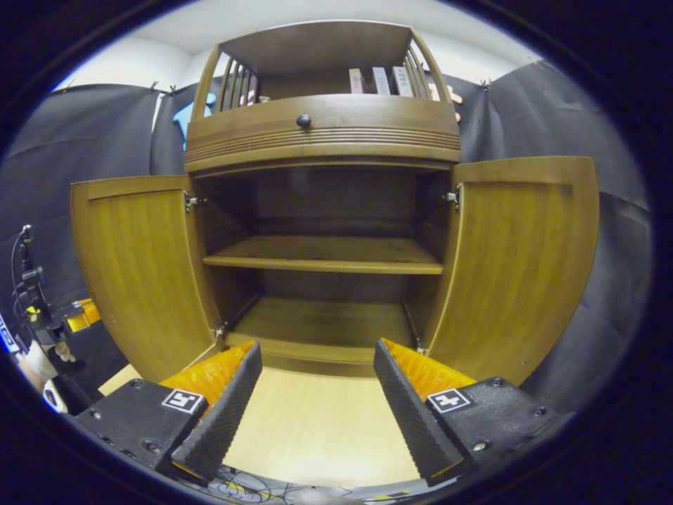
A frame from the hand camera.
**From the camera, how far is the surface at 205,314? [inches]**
About 18.8 inches.

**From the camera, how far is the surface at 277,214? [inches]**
About 29.9 inches.

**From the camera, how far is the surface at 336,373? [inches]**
About 22.0 inches.

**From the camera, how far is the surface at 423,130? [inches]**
About 12.8 inches.

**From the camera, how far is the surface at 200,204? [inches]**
About 17.6 inches.

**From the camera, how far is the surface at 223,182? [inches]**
About 21.1 inches.

